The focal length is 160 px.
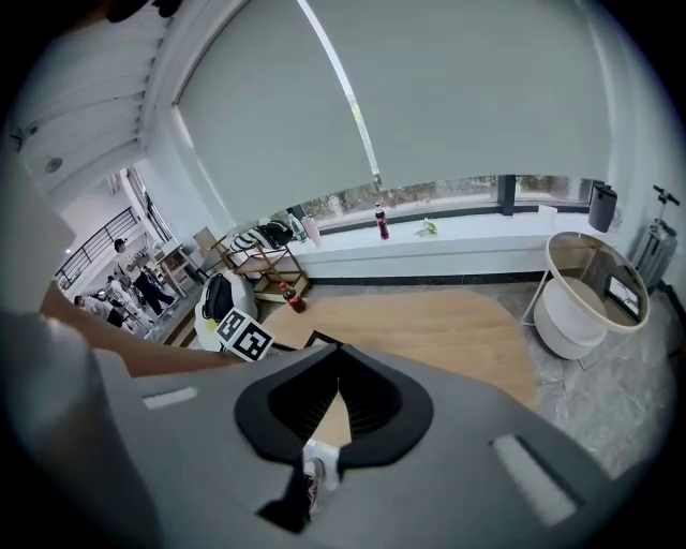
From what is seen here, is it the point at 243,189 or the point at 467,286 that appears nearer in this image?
the point at 467,286

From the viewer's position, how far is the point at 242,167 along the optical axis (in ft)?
4.015

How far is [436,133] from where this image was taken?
0.657 metres

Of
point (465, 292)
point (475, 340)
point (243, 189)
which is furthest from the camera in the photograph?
point (243, 189)

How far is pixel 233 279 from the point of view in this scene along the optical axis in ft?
4.854

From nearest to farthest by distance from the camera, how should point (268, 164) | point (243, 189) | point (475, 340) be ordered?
point (475, 340) → point (268, 164) → point (243, 189)

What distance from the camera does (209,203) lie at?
59.98 inches

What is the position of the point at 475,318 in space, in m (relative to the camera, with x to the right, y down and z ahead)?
(0.404, 0.154, 0.397)

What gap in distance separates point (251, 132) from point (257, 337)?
152.0 centimetres

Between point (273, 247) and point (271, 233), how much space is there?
4.66 inches

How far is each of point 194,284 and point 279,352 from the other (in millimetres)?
3437

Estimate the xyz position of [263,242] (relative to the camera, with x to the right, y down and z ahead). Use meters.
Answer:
(-0.591, -0.190, 1.144)

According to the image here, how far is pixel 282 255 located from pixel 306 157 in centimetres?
80.3

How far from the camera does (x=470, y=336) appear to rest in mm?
369

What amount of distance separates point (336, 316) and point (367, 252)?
62.4cm

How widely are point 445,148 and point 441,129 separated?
0.363ft

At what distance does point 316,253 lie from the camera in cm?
131.9

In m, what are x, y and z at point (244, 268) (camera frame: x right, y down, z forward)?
(-0.982, 0.005, 1.506)

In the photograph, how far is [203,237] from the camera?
1949mm

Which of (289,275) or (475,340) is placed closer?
(475,340)

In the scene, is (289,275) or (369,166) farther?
(289,275)

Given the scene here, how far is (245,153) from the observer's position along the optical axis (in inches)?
43.91

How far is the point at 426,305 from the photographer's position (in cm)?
50.8
